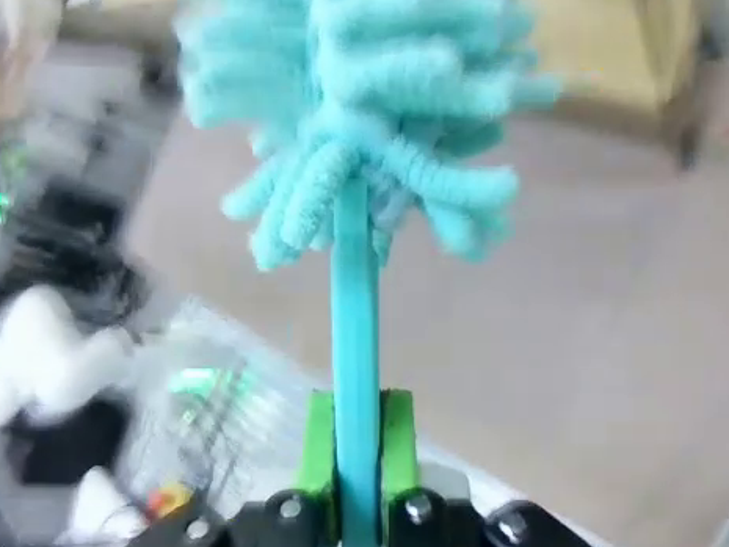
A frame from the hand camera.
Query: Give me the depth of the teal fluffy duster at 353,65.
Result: 9.3 centimeters
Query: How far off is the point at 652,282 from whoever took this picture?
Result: 58.9 centimeters
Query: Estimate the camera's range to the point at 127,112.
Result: 301.6 centimeters
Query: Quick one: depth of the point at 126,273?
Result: 259.3 centimeters
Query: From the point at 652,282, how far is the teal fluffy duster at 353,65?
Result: 59.8 centimeters
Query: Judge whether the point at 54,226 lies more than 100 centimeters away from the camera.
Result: yes
